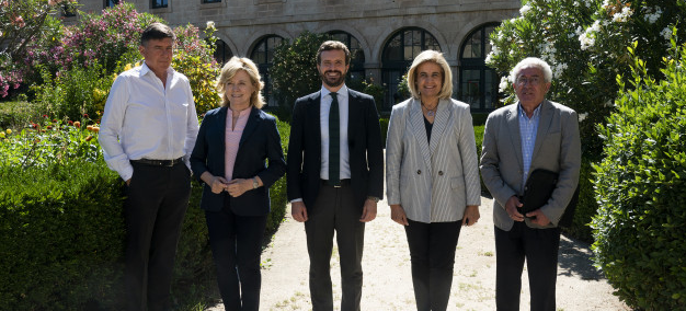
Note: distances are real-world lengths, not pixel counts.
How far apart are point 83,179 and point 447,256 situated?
108 inches

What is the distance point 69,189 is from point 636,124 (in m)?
4.06

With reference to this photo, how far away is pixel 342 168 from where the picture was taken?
4137 mm

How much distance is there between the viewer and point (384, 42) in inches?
871

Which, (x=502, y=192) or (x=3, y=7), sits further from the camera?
(x=3, y=7)

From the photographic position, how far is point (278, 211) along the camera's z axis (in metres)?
8.37

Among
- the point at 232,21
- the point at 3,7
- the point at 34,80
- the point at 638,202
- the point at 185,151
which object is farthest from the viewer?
the point at 232,21

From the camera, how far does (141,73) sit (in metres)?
4.15

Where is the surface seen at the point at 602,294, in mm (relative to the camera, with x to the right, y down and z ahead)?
(2496, 1335, 5488)

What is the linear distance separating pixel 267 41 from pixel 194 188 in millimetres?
19830

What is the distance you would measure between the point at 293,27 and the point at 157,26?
19.6m

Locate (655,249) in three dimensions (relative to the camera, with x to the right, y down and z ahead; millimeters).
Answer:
(1982, 593, 3609)

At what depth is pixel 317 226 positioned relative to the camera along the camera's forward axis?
13.8ft

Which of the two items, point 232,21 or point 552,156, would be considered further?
point 232,21

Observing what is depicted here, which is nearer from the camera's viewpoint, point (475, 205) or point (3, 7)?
point (475, 205)

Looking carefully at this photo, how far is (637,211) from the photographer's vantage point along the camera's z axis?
367cm

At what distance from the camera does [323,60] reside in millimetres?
4065

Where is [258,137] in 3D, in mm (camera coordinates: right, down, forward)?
(-623, -133, 4174)

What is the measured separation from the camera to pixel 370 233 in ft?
26.3

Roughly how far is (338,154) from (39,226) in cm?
206

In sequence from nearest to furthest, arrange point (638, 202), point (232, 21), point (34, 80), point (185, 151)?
point (638, 202) < point (185, 151) < point (34, 80) < point (232, 21)

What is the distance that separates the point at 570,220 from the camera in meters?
3.88

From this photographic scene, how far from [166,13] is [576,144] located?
23.8m
